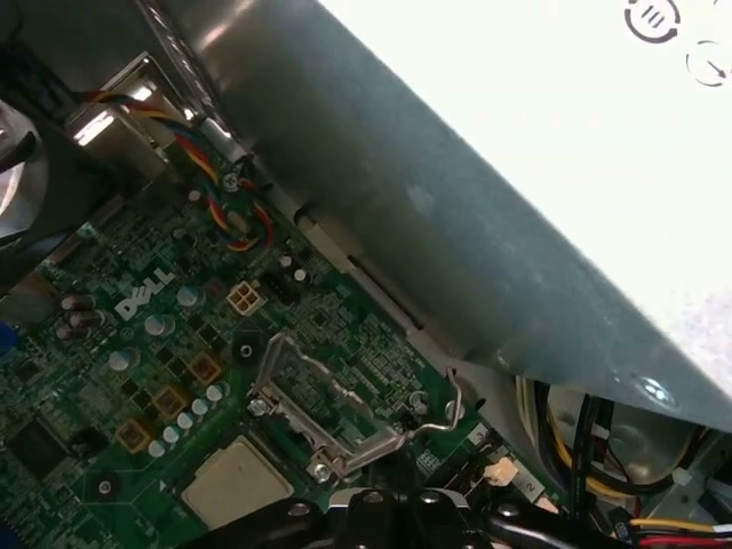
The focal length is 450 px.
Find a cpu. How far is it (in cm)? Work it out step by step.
Pixel: (236, 480)
Edges: (203, 520), (267, 460)
Size in the image = sqrt((267 - 203)**2 + (520 - 460)**2) = 88 px
Real size ~ 3.3 cm
Distance from the camera = focal length * real size / size in the image = 450 * 3.3 / 88 = 16.9 cm
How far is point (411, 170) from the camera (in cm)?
6.9
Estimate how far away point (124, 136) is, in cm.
16.3
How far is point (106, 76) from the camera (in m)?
0.150
